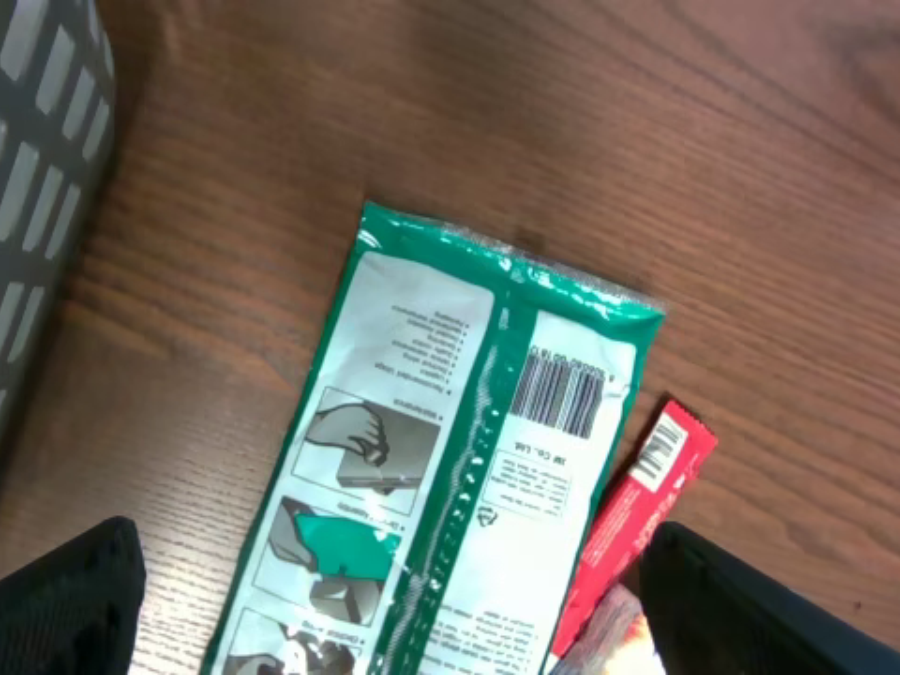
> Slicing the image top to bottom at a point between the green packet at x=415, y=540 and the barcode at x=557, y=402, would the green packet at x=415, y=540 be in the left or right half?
Left.
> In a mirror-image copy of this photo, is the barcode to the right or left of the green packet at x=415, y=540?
Left.
